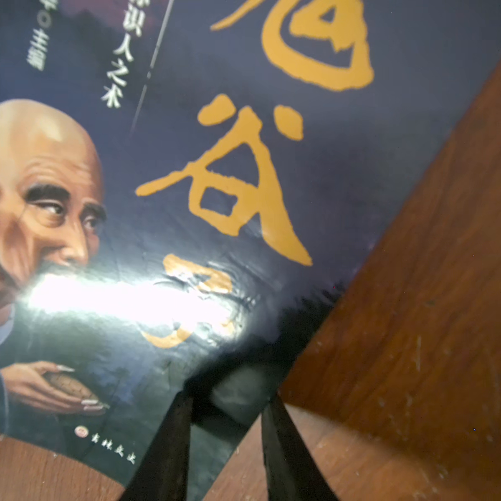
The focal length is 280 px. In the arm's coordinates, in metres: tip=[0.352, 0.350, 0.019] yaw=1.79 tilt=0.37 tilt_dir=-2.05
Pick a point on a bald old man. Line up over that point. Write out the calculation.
Bald old man: pixel (41, 201)
Going straight down, the gripper lands at: (236, 405)
Error right in the image ≈ -0.063 m
Error up in the image ≈ 0.064 m
Image right, in the arm's axes = (cos(yaw), sin(yaw)) = (cos(1.79), sin(1.79)) = (-0.217, 0.976)
Image up, in the arm's axes = (-sin(yaw), cos(yaw)) = (-0.976, -0.217)
Move = error right × image right + error up × image up = -0.063 × (-0.217, 0.976) + 0.064 × (-0.976, -0.217) = (-0.049, -0.075) m
Target = tip + move = (0.352, 0.350) + (-0.049, -0.075) = (0.303, 0.275) m
Length of the move = √((-0.049)² + (-0.075)²) = 0.090 m
Lined up to begin with (within 0.02 m)? 0.090 ≥ 0.02, so no
